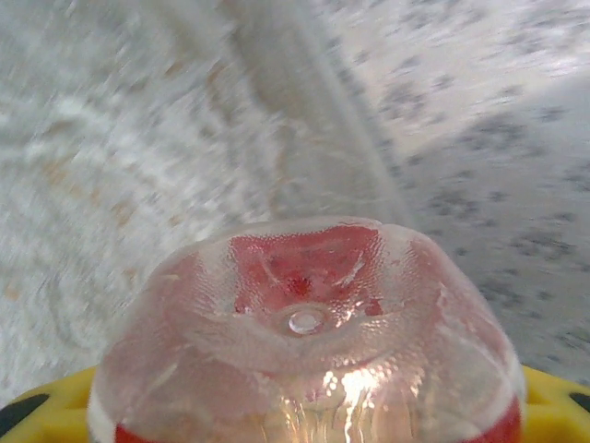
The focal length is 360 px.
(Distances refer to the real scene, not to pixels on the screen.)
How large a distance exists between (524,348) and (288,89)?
38.6 cm

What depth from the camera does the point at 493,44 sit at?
269 mm

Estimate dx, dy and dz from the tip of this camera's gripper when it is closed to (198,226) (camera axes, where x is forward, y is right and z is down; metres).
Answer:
(0.171, -0.075, -0.032)

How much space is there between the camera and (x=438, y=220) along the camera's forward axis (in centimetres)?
39.8

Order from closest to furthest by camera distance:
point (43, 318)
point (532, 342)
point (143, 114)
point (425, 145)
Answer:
point (43, 318)
point (143, 114)
point (425, 145)
point (532, 342)

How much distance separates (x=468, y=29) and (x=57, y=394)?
1.071ft

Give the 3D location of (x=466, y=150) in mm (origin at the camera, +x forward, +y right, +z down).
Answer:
(331, 153, -65)

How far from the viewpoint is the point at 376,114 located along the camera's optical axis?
37.5 cm

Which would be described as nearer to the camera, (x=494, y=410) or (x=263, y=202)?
(x=494, y=410)

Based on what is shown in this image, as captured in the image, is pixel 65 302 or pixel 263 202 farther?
pixel 263 202

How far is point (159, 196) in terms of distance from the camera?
251 mm

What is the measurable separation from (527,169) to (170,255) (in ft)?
0.964

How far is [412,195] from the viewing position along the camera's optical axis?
0.401m

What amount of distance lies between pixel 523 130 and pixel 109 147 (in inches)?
12.21

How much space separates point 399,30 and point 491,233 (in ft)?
0.697

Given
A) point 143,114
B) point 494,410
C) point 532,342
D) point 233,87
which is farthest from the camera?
point 532,342

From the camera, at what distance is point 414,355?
0.194ft

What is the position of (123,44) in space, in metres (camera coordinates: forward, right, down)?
(0.251, -0.123, -0.124)

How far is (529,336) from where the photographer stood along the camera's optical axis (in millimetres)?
396

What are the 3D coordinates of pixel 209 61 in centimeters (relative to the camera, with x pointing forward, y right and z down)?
(28.4, -7.1, -12.7)

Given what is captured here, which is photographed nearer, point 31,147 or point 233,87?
point 31,147

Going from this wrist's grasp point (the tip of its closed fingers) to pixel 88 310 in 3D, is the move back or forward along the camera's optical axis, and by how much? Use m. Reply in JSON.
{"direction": "forward", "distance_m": 0.128}

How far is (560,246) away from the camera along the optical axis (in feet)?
1.046

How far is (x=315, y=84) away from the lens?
339 mm

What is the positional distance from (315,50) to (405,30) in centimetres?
8.3

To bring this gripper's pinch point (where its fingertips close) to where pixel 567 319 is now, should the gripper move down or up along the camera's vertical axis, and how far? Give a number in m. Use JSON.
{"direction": "down", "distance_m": 0.061}

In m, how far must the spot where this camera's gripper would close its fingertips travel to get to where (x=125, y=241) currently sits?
0.186
